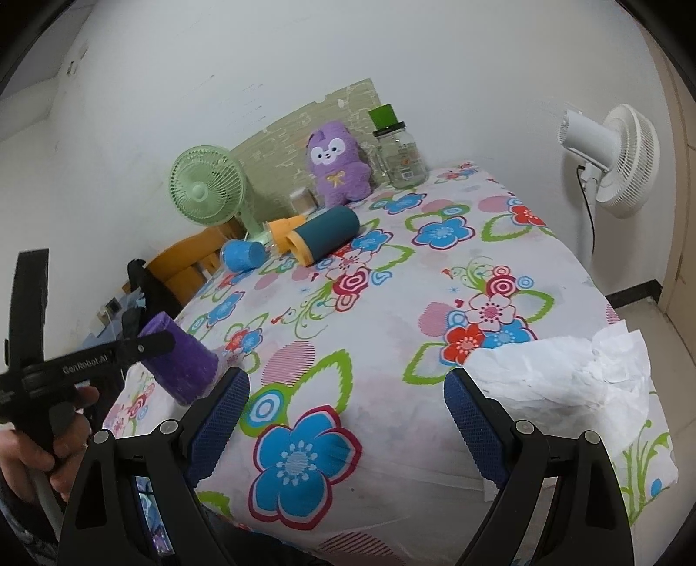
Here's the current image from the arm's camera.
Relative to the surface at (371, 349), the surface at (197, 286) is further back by 791mm.
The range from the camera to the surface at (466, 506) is 91mm.
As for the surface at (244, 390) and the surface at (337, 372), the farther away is the surface at (337, 372).
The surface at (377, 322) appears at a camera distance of 236mm.
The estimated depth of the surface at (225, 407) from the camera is 90mm.
